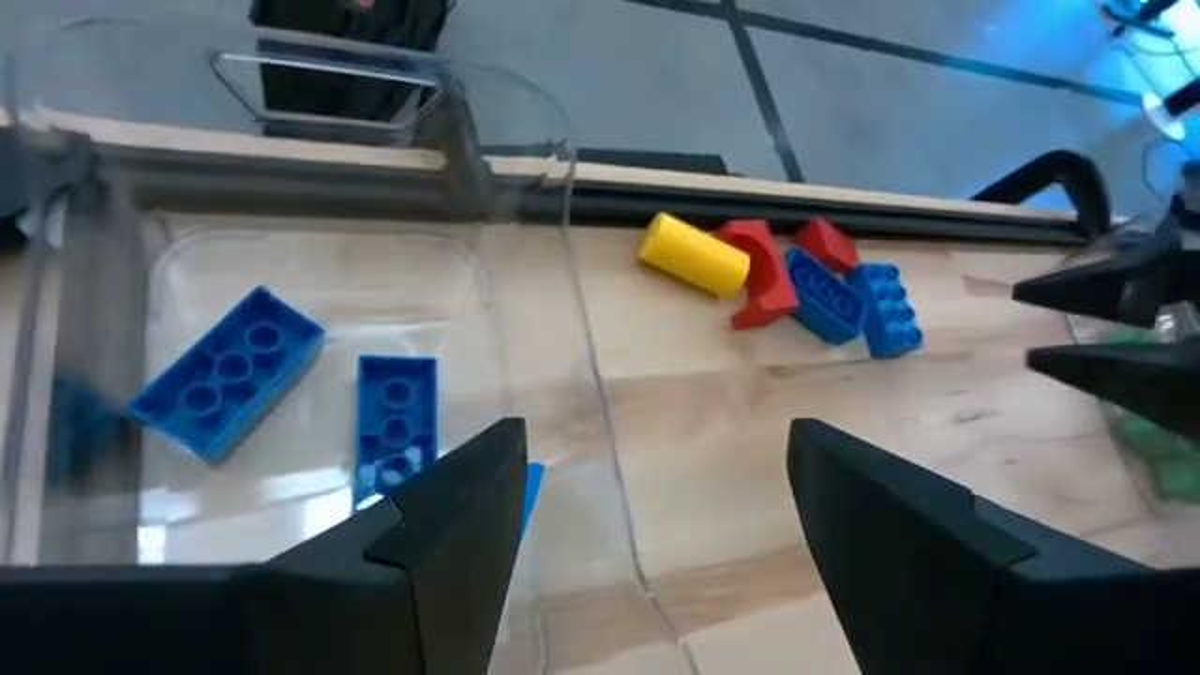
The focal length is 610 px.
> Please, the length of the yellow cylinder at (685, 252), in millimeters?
65 millimeters.
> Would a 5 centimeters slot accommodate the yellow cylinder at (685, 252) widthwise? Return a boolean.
True
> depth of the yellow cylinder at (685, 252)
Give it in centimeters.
35.1 centimeters.
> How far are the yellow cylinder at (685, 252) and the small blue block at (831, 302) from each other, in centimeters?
10.9 centimeters.
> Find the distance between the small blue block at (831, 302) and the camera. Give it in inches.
15.3 inches.
